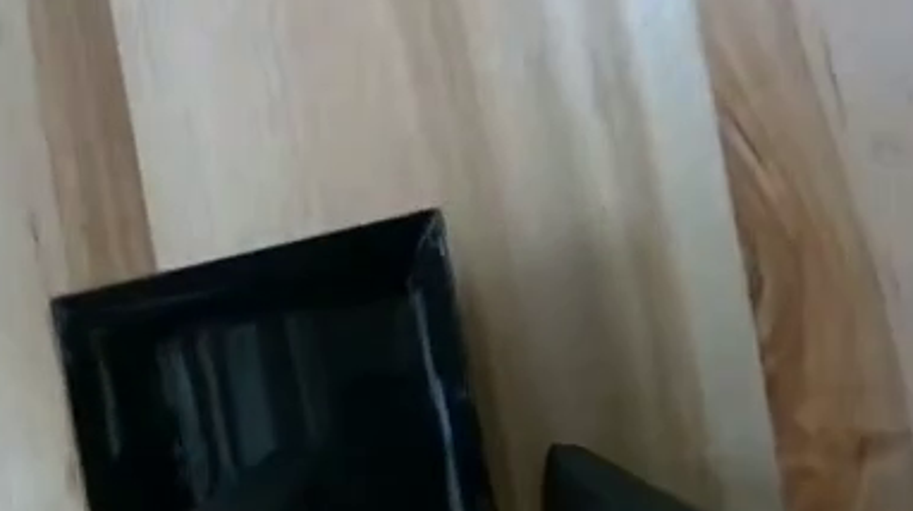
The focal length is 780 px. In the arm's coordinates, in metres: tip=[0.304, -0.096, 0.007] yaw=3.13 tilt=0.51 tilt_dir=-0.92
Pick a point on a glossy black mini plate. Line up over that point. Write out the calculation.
Glossy black mini plate: pixel (256, 354)
Where the gripper would land: (448, 484)
Offset right in the image ≈ -0.028 m
Offset up in the image ≈ 0.019 m
Image right, in the arm's axes = (cos(yaw), sin(yaw)) = (cos(3.13), sin(3.13)) = (-1.000, 0.012)
Image up, in the arm's axes = (-sin(yaw), cos(yaw)) = (-0.012, -1.000)
Move = offset right × image right + offset up × image up = -0.028 × (-1.000, 0.012) + 0.019 × (-0.012, -1.000) = (0.028, -0.019) m
New position = tip + move = (0.304, -0.096) + (0.028, -0.019) = (0.332, -0.115) m
Length of the move = √(0.028² + (-0.019)²) = 0.034 m
Lined up before moving (within 0.02 m)? 0.034 ≥ 0.02, so no
